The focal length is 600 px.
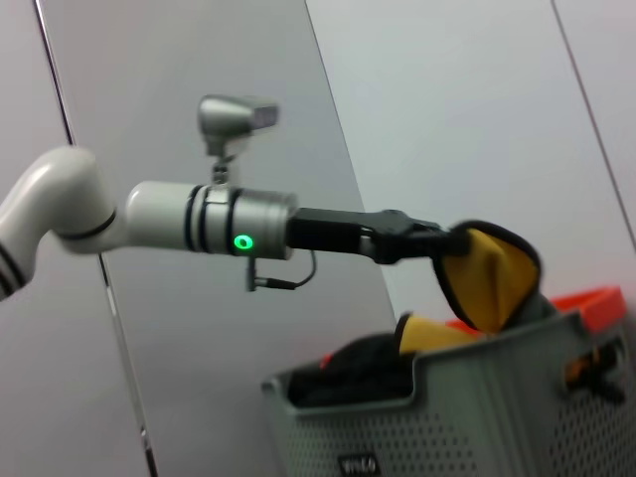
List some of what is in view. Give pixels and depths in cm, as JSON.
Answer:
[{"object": "orange-yellow towel", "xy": [492, 283], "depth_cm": 52.9}, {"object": "box", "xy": [477, 418], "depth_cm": 48.4}]

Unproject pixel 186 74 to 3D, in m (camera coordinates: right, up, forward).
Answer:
(-0.195, 0.234, 0.850)

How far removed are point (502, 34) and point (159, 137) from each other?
0.466 m

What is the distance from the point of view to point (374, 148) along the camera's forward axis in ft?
3.120

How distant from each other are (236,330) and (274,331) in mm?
59

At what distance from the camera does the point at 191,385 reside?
757 millimetres

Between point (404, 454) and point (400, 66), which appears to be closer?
point (404, 454)

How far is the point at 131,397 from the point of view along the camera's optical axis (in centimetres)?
71.6

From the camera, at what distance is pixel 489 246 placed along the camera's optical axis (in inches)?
20.37

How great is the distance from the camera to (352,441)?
58.6cm

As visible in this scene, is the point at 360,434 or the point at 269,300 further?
the point at 269,300

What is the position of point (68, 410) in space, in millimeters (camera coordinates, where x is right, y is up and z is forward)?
(-287, -191, 679)

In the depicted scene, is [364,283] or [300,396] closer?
[300,396]

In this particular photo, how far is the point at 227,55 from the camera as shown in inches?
35.08

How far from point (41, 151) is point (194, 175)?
18.9 centimetres

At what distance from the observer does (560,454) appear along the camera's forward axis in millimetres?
489

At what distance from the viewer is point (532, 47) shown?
75.0cm

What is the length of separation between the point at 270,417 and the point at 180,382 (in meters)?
0.131
